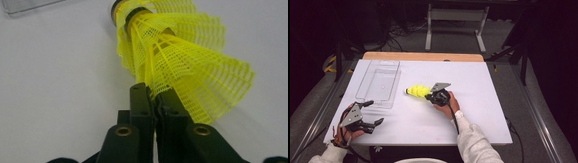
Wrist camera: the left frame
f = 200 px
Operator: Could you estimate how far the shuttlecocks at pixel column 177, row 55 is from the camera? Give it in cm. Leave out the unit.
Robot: 10.0
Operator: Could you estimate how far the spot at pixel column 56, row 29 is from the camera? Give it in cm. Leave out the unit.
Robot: 18.2
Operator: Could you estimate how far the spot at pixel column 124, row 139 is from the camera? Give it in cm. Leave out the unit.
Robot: 6.3
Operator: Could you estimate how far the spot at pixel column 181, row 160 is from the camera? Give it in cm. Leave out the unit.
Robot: 7.4
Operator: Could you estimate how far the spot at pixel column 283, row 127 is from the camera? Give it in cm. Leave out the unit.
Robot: 13.7
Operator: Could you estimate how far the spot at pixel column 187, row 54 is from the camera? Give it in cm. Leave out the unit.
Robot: 10.1
